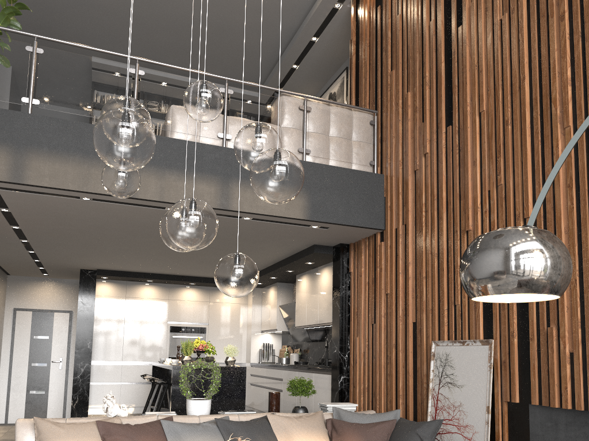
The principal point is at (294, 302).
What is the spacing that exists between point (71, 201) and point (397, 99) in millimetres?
3368

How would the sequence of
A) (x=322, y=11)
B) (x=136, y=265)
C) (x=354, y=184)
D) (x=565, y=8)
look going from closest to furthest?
(x=565, y=8), (x=354, y=184), (x=322, y=11), (x=136, y=265)

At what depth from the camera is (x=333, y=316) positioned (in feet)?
19.9

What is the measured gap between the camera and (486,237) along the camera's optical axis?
1.50 meters

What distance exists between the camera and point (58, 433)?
134 inches

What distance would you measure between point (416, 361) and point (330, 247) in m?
2.05

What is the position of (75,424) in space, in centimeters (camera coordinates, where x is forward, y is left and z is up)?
(352, 153, -86)

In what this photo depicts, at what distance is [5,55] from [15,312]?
600 centimetres

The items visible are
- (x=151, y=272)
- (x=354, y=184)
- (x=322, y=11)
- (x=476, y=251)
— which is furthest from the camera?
(x=151, y=272)

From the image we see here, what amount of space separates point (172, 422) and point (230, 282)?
5.34 ft

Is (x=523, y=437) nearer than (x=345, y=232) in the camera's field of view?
Yes

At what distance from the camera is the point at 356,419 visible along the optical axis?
426 centimetres

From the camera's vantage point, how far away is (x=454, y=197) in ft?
14.1

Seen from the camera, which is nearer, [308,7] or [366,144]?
[366,144]

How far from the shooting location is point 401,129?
5.14m

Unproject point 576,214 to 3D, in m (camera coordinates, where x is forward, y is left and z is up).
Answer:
(3.19, -1.78, 0.56)

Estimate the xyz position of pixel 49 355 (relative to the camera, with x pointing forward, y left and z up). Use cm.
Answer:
(923, 450, -98)

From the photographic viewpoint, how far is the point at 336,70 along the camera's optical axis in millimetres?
7869

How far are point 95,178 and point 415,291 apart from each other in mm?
3032

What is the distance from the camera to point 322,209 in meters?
5.06

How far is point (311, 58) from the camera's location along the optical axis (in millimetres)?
7551

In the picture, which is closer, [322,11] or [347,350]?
[347,350]

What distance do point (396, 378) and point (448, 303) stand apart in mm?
1049
